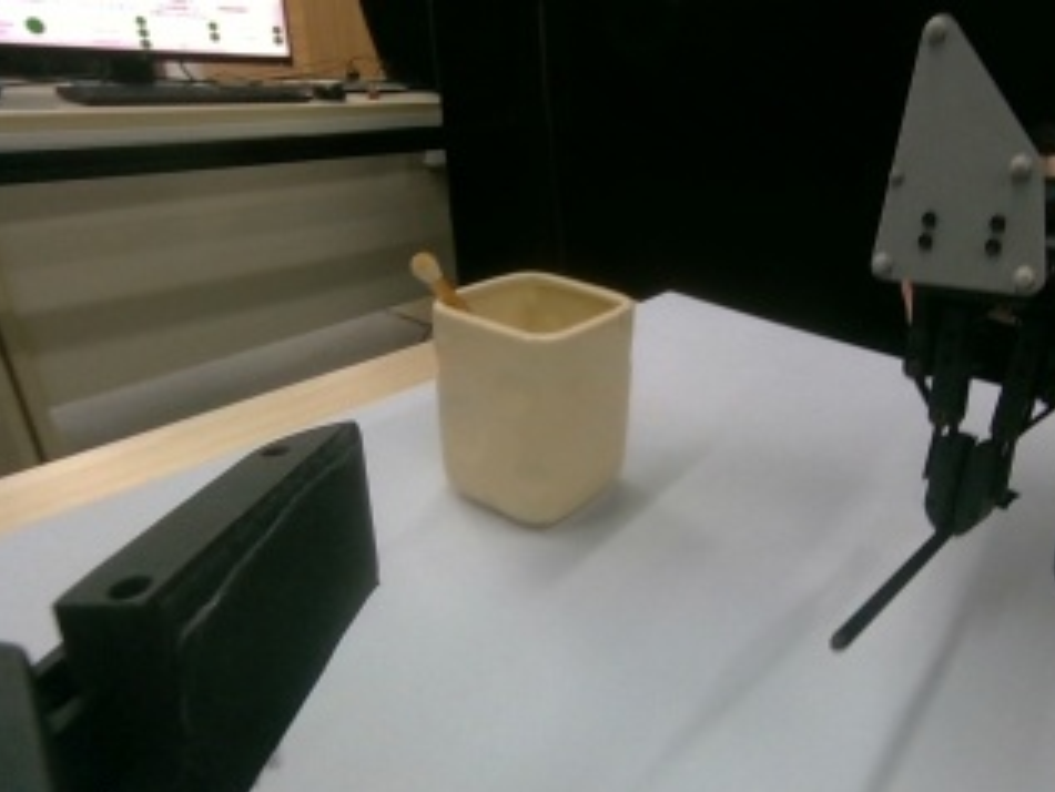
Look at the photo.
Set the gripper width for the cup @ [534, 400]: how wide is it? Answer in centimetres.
Close to 9.5 centimetres.

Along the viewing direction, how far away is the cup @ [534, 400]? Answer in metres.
Somewhere near 0.337 metres.

